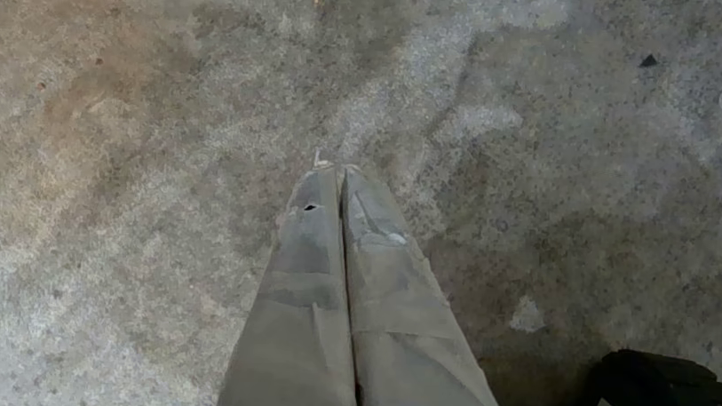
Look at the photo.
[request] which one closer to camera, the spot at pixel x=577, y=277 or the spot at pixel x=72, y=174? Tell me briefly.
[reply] Pretty sure it's the spot at pixel x=72, y=174.
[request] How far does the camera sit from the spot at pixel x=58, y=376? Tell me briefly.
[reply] About 510 millimeters.
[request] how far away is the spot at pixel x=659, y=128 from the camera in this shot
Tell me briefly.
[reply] 558 millimeters or so.
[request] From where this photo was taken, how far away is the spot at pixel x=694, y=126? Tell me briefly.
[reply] Looks like 562 millimeters.
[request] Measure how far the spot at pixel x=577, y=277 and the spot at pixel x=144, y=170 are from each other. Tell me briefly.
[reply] 412 millimeters or so.
